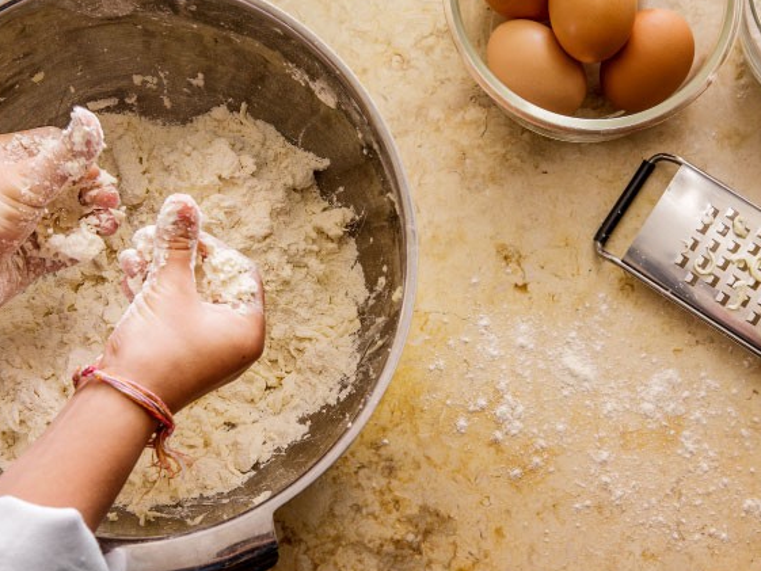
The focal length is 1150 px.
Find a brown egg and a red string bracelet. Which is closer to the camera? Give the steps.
Brown egg: pixel (592, 7), depth ≈ 60.1 cm
Red string bracelet: pixel (145, 403), depth ≈ 50.3 cm
Compare the depths: 50.3 < 60.1
Answer: red string bracelet
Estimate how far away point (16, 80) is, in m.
0.624
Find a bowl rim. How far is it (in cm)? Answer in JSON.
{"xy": [403, 202], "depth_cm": 55.0}
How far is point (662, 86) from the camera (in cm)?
62.8
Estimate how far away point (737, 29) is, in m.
0.633
